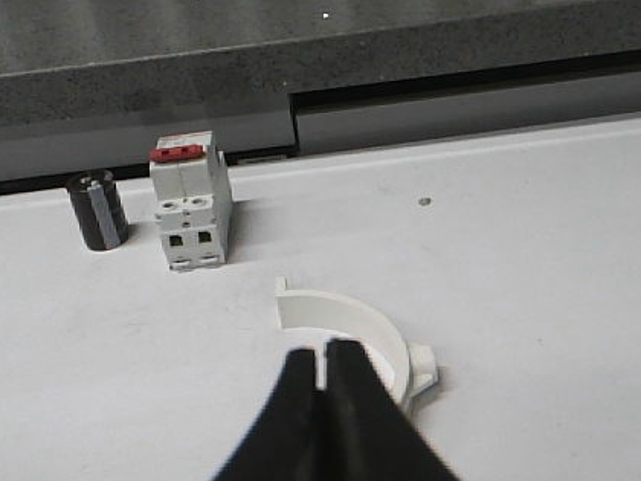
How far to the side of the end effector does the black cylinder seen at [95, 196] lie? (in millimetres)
146 mm to the left
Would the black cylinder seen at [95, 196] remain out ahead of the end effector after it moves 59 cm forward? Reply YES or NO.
NO
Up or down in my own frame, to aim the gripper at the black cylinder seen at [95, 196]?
down
